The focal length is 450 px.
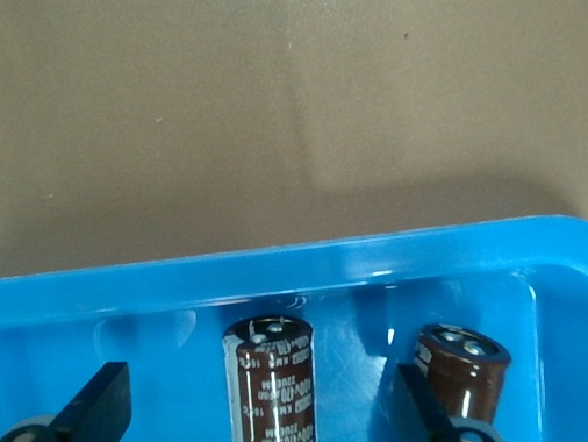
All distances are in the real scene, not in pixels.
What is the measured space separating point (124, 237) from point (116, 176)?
2.3 cm

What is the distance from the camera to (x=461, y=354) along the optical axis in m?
0.14

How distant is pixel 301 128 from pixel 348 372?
0.09m

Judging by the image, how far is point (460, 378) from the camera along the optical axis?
5.49 inches

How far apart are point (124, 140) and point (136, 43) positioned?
3.4 centimetres

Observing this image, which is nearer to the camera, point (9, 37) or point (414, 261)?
point (414, 261)

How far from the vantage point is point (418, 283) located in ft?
0.53

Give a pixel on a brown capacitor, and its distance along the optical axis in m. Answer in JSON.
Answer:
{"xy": [271, 396], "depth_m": 0.140}

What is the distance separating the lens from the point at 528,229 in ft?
0.42

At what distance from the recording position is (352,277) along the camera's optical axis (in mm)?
132

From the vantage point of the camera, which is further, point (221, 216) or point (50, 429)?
point (221, 216)

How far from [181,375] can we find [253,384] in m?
0.04

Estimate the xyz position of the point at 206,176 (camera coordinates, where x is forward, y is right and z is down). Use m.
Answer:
(0.161, -0.031, -0.016)

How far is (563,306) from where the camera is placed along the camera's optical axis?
5.97 inches

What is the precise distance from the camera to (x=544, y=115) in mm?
155

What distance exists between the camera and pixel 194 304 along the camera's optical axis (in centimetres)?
13.7

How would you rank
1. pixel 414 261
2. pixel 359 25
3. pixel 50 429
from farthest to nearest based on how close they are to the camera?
pixel 359 25, pixel 414 261, pixel 50 429

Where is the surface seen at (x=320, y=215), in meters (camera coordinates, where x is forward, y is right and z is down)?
(0.162, 0.009, -0.002)
